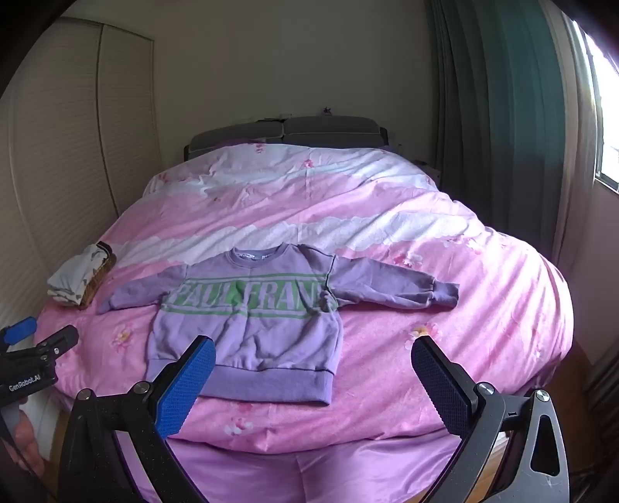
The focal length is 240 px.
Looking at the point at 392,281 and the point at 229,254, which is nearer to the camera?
the point at 392,281

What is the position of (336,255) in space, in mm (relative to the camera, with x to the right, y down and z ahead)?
(57, -25, 569)

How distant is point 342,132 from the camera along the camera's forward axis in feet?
6.208

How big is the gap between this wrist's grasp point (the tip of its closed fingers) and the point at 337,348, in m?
0.269

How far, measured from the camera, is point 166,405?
0.201 ft

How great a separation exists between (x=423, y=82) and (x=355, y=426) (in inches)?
110.89

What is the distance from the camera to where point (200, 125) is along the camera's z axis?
191.5cm

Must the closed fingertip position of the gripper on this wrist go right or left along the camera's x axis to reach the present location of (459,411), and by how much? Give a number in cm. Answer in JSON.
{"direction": "right", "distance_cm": 5.0}

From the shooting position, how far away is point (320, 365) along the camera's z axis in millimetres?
347

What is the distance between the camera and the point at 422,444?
0.881 feet

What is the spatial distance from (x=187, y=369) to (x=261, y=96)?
8.107 ft

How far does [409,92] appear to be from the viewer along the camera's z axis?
1.816 m

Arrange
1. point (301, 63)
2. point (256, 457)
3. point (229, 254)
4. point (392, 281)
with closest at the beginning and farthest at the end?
1. point (256, 457)
2. point (392, 281)
3. point (229, 254)
4. point (301, 63)

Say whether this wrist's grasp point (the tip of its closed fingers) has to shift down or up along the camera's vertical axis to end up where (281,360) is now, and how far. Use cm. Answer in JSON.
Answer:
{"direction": "down", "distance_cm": 11.3}

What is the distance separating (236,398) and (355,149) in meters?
1.101

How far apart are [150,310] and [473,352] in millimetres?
676

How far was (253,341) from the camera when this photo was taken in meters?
0.390

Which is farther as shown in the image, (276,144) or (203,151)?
(203,151)

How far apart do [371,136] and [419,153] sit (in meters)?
0.700

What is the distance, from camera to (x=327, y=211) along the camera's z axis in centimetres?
70.4

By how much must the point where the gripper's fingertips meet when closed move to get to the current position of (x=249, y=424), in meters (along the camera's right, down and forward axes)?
(-0.094, 0.199, 0.161)

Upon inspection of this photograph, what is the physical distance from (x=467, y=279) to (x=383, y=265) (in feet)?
0.671

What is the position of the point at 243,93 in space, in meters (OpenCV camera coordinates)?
(-0.668, -1.678, 1.798)

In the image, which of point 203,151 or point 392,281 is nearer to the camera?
point 392,281

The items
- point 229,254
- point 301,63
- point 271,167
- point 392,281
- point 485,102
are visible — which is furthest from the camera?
point 301,63

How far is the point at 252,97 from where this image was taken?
6.015 feet

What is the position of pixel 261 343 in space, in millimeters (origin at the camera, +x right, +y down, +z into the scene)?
(-86, 130, 386)
